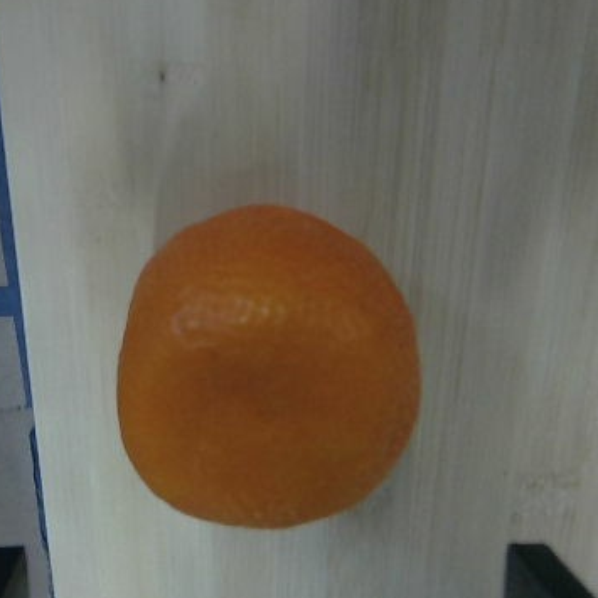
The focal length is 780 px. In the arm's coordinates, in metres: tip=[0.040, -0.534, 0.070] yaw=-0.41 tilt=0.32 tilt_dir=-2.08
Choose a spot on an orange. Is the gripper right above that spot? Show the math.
Orange: at (270, 352)
Spot straight below the gripper: (248, 396)
Offset right in the image ≈ 0.002 m
Offset up in the image ≈ 0.046 m
Image right, in the arm's axes = (cos(yaw), sin(yaw)) = (cos(-0.41), sin(-0.41)) = (0.917, -0.399)
Image up, in the arm's axes = (-sin(yaw), cos(yaw)) = (0.399, 0.917)
Move = offset right · image right + offset up · image up = 0.002 · (0.917, -0.399) + 0.046 · (0.399, 0.917) = (0.020, 0.041) m
Goal = tip + move = (0.040, -0.534) + (0.020, 0.041) = (0.060, -0.493) m
Length of the move = √(0.020² + 0.041²) = 0.046 m
Lined up (within 0.02 m)? 0.046 ≥ 0.02, so no
